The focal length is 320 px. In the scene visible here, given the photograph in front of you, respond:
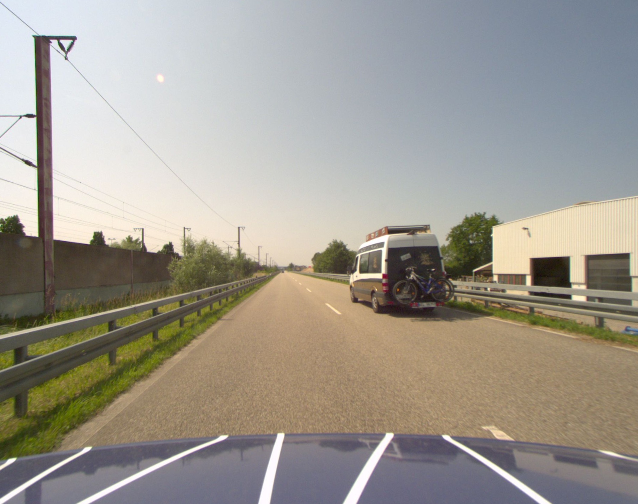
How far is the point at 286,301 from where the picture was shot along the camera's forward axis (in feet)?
55.4

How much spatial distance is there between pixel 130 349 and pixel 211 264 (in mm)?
18740

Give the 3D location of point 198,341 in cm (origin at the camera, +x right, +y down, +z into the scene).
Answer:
(-295, 218, 739)

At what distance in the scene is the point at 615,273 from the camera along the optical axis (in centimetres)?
3234

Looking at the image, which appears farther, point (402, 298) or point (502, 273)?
point (502, 273)

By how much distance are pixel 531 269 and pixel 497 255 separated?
5.24 meters

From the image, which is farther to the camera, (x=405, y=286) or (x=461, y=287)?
(x=405, y=286)

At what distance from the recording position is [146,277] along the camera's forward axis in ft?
70.9

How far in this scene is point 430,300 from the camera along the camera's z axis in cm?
805

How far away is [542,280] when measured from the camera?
42389mm

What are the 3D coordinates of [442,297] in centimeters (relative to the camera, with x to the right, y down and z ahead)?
(286, 111, 798)

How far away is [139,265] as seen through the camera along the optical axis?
67.6 ft

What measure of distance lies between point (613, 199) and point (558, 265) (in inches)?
660

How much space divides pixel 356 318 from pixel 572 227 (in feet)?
105

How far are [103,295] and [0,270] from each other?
6.38m

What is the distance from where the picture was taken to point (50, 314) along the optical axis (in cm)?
1203

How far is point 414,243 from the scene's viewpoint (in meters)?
8.48

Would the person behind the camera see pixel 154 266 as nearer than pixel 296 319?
No

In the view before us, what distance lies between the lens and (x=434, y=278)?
819 cm

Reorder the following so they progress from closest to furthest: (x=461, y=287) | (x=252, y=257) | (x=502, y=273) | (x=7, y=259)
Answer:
1. (x=461, y=287)
2. (x=7, y=259)
3. (x=502, y=273)
4. (x=252, y=257)

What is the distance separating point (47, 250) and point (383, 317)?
13.6 m

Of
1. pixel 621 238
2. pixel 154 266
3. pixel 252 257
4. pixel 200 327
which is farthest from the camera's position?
pixel 252 257

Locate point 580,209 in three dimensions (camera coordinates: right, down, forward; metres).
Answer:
(23.32, -3.73, 32.65)
